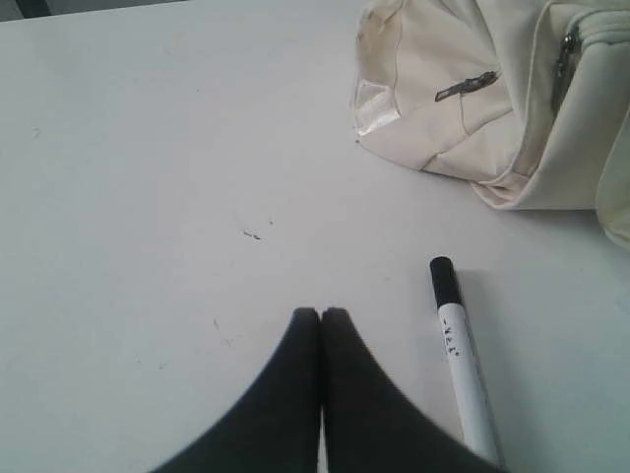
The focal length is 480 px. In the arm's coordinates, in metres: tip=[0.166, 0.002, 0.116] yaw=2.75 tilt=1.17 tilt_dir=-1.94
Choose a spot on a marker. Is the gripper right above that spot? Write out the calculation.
Marker: at (462, 370)
Going straight down, the gripper lands: below the image
Gap right in the image ≈ 0.061 m
Gap up in the image ≈ 0.046 m
Image right, in the arm's axes = (cos(yaw), sin(yaw)) = (cos(2.75), sin(2.75)) = (-0.924, 0.382)
Image up, in the arm's axes = (-sin(yaw), cos(yaw)) = (-0.382, -0.924)
Move = gap right × image right + gap up × image up = 0.061 × (-0.924, 0.382) + 0.046 × (-0.382, -0.924) = (-0.074, -0.019) m
Goal = tip + move = (0.166, 0.002) + (-0.074, -0.019) = (0.092, -0.017) m
Length of the move = √((-0.074)² + (-0.019)²) = 0.076 m
Lined up (within 0.02 m)? 0.076 ≥ 0.02, so no
